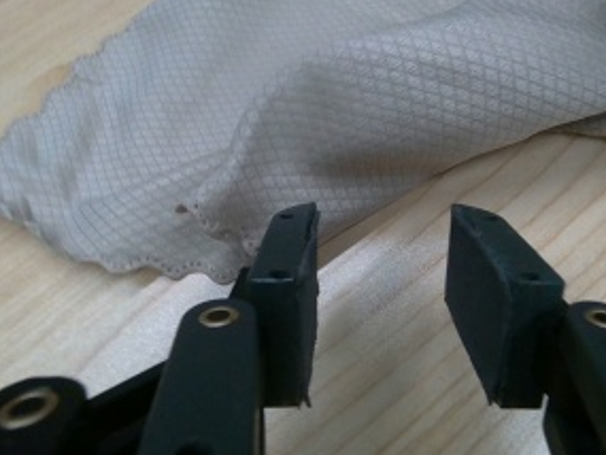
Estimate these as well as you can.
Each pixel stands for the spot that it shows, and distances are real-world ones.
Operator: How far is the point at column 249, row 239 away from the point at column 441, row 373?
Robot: About 5.6cm
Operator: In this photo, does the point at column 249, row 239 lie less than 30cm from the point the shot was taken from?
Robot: Yes
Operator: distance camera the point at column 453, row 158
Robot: About 11.9cm
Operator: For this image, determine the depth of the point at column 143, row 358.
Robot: About 12.4cm
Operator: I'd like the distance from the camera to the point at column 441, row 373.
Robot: About 11.1cm
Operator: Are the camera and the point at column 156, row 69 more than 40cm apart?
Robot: No
